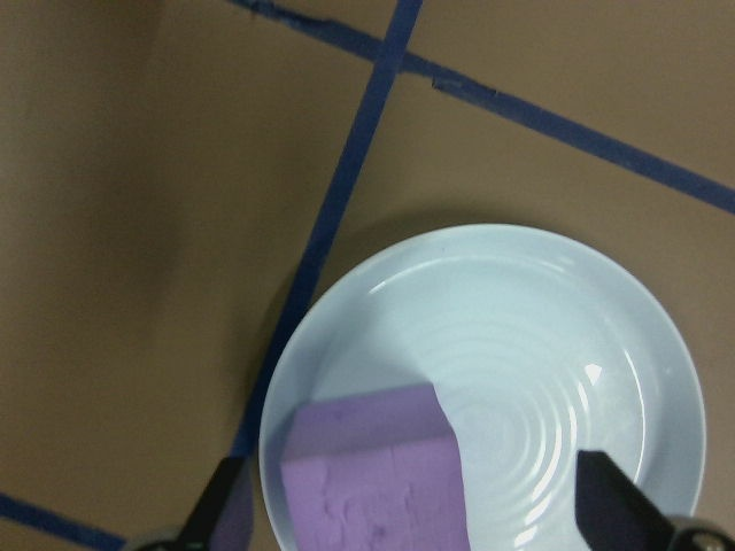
Q1. Find the depth of the purple block near (x=373, y=470). Measure in inches. Digits only.
A1. 7.2

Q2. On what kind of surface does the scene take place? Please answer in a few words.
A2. A brown surface with blue tape lines

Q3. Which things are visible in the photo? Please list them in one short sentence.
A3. A purple block, a pale round dish, strips of blue tape and the dark gripper fingers are visible.

Q4. please estimate depth for the pale blue plate near (x=598, y=299)
Measure in inches. Digits only.
A4. 9.3

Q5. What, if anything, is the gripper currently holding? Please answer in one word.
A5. Nothing

Q6. From this vantage point, how far off is the point at (x=539, y=416) in inches? Digits only.
A6. 9.6

